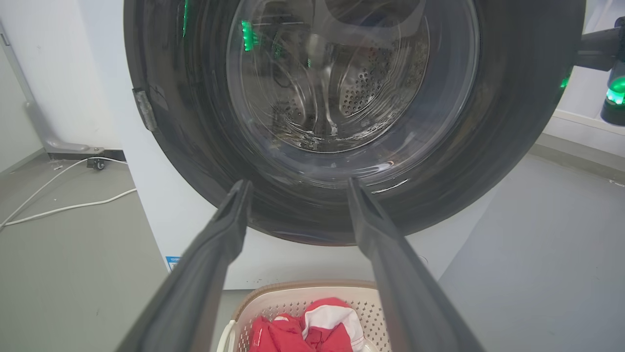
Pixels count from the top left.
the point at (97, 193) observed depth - 31.7 inches
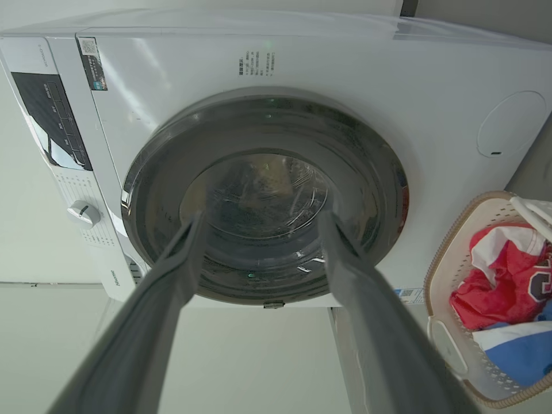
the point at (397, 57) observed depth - 15.0 inches
